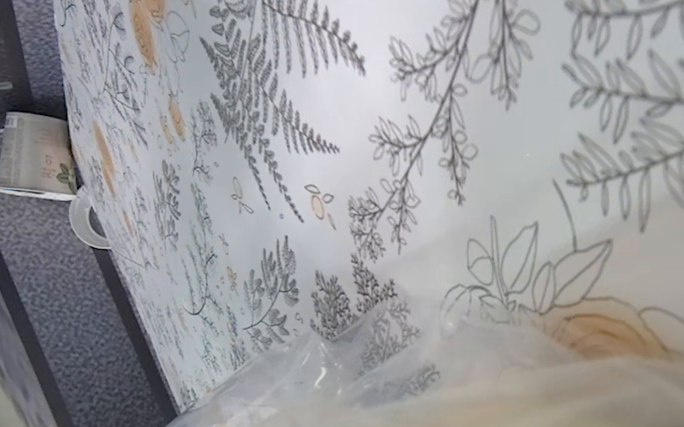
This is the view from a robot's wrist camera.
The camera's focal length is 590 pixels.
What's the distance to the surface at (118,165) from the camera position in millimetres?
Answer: 488 millimeters
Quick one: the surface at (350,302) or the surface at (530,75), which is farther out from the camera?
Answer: the surface at (350,302)
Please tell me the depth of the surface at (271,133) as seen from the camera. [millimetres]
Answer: 214 millimeters
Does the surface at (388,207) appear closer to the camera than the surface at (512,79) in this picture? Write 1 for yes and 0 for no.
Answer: 0
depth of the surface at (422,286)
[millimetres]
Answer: 151 millimeters
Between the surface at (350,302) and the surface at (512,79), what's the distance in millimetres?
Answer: 106 millimeters
